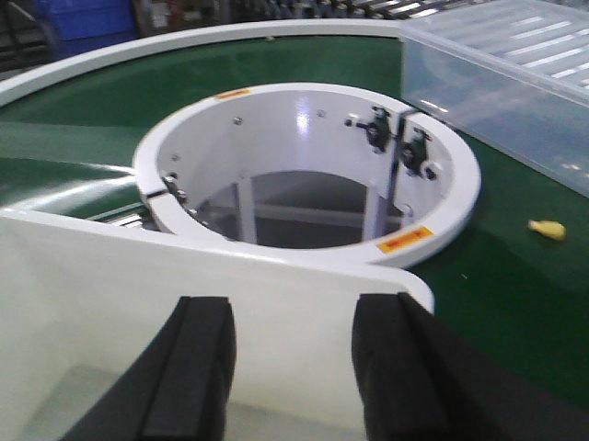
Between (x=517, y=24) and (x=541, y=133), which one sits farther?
(x=517, y=24)

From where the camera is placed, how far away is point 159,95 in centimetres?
120.5

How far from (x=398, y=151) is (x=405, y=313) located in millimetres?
916

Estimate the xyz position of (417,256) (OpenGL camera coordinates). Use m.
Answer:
(0.176, -0.071, -0.650)

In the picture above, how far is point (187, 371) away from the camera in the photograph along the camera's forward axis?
0.288 feet

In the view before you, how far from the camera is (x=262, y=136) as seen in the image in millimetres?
1116

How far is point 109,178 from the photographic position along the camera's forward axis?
886 millimetres

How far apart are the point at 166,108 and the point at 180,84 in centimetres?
14.8

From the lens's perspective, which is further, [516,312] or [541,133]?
[541,133]

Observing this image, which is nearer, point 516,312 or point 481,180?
point 516,312

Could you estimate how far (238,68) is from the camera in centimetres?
132.5

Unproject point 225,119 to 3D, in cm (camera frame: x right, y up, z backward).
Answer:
(-15.7, 20.3, -105.9)

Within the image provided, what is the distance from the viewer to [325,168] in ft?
3.70

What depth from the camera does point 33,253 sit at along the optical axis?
0.43m

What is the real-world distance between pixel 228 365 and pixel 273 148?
1.04m

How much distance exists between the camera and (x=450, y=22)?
1.11 metres

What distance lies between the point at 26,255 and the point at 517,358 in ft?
1.73
